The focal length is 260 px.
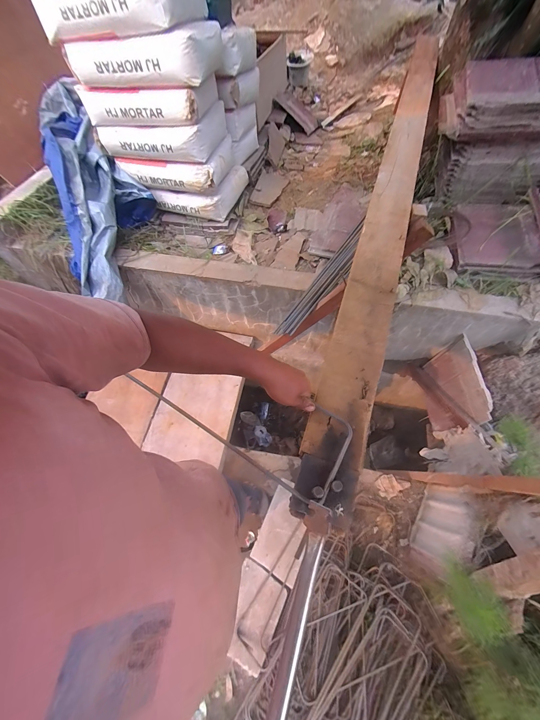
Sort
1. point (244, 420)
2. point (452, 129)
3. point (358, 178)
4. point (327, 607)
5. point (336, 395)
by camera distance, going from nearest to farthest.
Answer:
point (336, 395) → point (327, 607) → point (452, 129) → point (358, 178) → point (244, 420)

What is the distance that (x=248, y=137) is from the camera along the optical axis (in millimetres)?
1453

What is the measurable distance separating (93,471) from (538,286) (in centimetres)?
155.0

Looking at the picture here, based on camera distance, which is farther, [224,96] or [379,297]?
[224,96]

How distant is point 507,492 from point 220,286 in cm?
126.4

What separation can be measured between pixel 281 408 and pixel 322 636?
1.202m

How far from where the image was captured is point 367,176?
4.886 feet

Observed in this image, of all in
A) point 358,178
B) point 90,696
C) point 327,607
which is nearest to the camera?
point 90,696

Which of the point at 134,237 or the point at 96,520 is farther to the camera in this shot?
the point at 134,237

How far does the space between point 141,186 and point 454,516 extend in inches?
74.77

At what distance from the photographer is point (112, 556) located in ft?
0.628

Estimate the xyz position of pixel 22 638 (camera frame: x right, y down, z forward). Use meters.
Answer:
(-0.133, 0.150, 0.140)

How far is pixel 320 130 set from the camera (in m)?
1.779

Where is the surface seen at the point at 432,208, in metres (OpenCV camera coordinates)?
(0.783, -0.730, 1.251)

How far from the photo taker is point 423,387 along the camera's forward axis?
4.976ft

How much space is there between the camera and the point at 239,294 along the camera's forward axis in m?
1.290

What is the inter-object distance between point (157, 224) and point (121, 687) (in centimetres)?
166.7

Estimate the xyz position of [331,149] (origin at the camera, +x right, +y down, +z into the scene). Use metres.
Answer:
(0.404, -1.384, 1.714)

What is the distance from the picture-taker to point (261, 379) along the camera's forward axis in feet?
1.441

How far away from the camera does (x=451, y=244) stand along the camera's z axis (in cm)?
111.1

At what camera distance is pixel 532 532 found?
0.613 metres

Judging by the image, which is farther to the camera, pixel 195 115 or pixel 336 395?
pixel 195 115

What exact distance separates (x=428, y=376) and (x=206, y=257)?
53.85 inches
